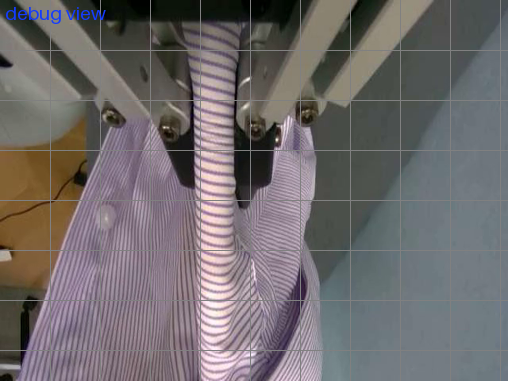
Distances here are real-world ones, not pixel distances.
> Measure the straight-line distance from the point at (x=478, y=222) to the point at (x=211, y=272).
Approx. 51.9 centimeters.
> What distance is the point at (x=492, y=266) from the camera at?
Approx. 41.5 centimeters.
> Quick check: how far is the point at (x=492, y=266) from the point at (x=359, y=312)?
Approx. 30.6 centimeters.
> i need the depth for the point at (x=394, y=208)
Approx. 61.1 centimeters.
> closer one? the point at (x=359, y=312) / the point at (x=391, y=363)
The point at (x=391, y=363).
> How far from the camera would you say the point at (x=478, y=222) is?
Approx. 43.9 centimeters.
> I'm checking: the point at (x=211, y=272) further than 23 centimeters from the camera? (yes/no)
No.
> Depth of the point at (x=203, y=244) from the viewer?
Approx. 11.3 centimeters.
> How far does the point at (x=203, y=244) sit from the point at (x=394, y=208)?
Approx. 60.9 centimeters.
